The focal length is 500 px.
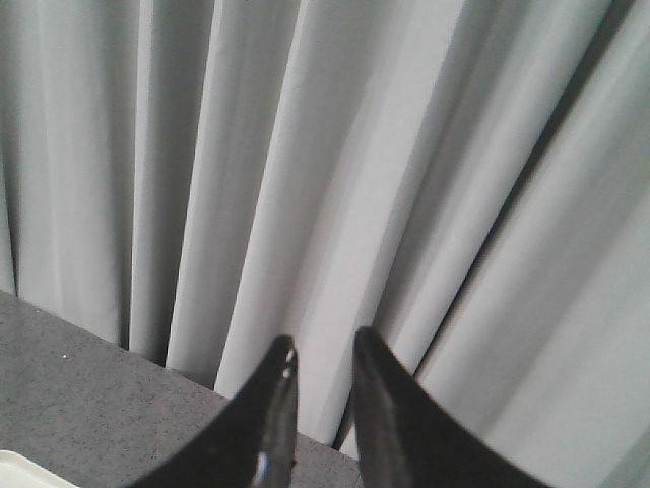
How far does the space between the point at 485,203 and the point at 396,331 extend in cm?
18.9

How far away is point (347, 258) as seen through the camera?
57.1 centimetres

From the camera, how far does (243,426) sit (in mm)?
75

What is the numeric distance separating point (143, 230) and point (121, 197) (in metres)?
0.06

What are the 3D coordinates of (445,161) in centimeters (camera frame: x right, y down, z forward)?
(13.0, -7.5, 52.7)

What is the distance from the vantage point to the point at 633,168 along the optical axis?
46.9cm

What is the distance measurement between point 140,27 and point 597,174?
482mm

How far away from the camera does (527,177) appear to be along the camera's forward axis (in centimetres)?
50.6

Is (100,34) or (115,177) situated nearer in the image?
(100,34)

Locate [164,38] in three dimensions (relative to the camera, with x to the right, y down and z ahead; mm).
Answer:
(-172, -211, 549)

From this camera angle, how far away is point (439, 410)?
0.259 ft

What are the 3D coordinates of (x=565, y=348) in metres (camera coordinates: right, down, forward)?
(0.273, 0.130, 0.566)

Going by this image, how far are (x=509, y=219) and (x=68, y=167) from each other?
0.54 metres

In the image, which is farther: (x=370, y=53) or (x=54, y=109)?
(x=54, y=109)

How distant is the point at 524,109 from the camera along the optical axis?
45.8 cm

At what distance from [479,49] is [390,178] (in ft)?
0.48

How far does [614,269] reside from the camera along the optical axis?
1.694 ft

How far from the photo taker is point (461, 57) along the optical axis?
462 mm

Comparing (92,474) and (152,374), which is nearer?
(92,474)

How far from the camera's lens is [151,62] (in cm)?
55.4

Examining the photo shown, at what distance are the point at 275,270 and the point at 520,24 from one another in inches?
14.73

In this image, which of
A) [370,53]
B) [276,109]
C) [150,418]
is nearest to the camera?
[370,53]

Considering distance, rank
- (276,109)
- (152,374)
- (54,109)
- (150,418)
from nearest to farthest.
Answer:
(276,109) → (54,109) → (150,418) → (152,374)
